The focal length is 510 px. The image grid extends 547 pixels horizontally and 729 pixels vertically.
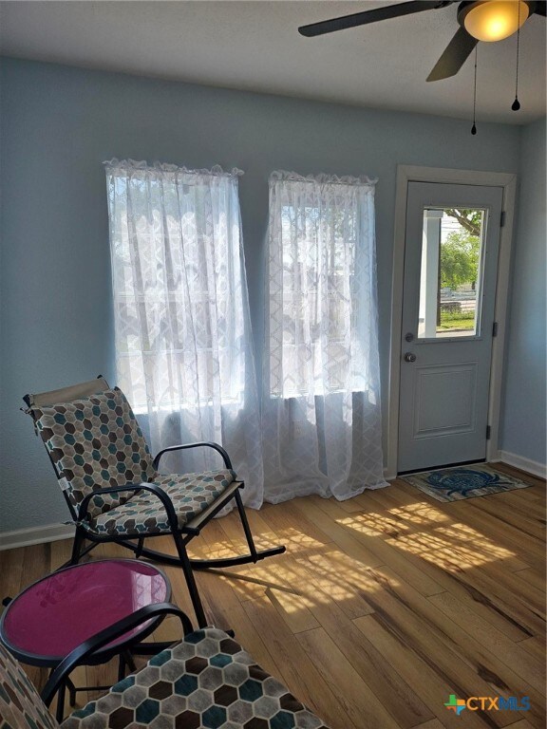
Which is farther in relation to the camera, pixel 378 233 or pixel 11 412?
pixel 378 233

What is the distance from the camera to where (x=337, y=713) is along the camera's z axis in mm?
1711

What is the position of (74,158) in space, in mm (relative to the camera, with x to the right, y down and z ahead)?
(-1053, -1093, 2697)

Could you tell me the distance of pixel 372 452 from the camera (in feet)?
11.7

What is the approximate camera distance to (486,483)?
3645mm

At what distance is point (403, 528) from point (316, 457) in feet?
2.37

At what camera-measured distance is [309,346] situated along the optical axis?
3.29 metres

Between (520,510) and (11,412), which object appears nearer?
(11,412)

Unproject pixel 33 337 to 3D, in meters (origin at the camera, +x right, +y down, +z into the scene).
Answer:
(-1.28, -0.14, 2.73)

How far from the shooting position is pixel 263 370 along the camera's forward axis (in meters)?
3.25

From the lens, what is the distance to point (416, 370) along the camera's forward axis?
12.3 feet

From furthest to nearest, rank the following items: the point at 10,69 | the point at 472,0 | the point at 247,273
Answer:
the point at 247,273 > the point at 10,69 > the point at 472,0

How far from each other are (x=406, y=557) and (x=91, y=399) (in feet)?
5.93

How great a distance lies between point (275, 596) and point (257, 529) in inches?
26.0

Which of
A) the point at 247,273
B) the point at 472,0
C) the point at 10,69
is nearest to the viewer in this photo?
the point at 472,0

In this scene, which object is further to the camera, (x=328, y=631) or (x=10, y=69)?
(x=10, y=69)

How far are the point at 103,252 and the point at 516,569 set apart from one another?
8.95 ft

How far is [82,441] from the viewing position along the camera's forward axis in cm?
229

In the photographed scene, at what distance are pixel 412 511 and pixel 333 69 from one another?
8.54 feet

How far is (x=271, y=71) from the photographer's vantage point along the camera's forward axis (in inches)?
106

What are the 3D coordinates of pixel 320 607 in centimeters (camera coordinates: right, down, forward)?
(21, 109, 229)

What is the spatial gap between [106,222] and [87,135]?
1.49 ft

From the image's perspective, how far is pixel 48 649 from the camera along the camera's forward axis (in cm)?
134
